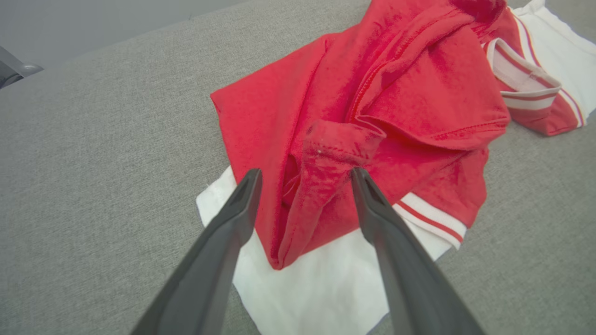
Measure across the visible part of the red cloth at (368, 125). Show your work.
Physical size ~ 19.7 cm
Endpoints: (228, 154), (501, 98)
Apparent size = sqrt((501 - 228)**2 + (154 - 98)**2) = 279 px
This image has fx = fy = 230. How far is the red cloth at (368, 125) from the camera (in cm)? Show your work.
Distance = focal length * physical size / apparent size = 230 * 19.7 / 279 = 16.2 cm
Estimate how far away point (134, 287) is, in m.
0.141
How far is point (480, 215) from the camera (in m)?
0.154
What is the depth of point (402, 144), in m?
0.142
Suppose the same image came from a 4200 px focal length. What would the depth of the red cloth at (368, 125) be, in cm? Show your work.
Distance = focal length * physical size / apparent size = 4200 * 19.7 / 279 = 296.6 cm
